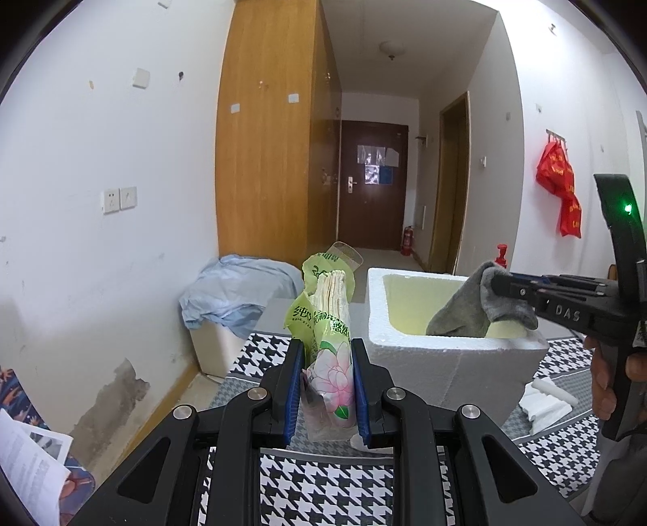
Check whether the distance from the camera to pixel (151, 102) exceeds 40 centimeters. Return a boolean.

True

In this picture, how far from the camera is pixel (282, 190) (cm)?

133.3 centimeters.

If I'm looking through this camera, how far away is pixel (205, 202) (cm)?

127.5 centimeters.

